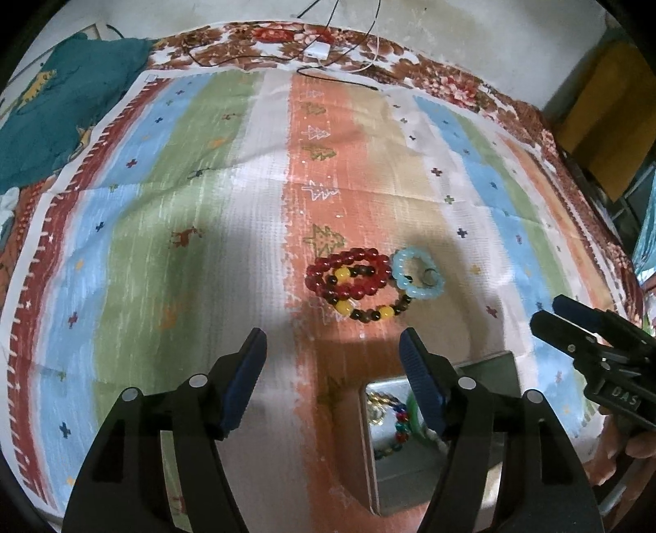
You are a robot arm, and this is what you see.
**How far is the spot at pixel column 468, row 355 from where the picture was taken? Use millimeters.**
225

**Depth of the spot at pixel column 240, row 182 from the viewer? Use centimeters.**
25.6

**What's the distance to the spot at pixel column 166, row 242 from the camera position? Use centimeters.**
20.6

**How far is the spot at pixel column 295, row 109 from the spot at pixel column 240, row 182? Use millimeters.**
202

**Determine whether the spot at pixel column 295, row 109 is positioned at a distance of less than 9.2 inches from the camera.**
no

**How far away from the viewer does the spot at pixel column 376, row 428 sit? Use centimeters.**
17.5

